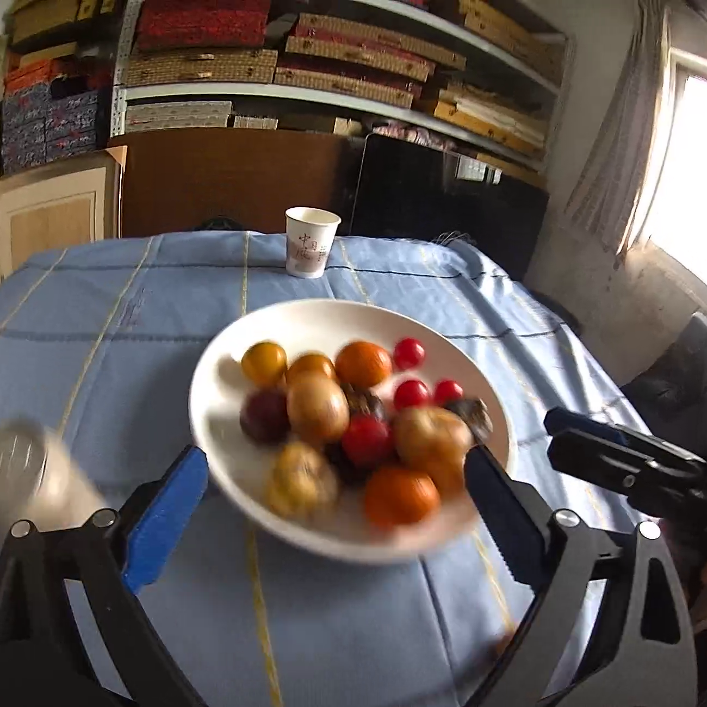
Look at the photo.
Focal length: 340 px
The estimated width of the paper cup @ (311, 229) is 60 mm.
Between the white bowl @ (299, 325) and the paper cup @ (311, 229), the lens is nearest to the white bowl.
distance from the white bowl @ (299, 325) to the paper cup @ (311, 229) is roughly 151 mm
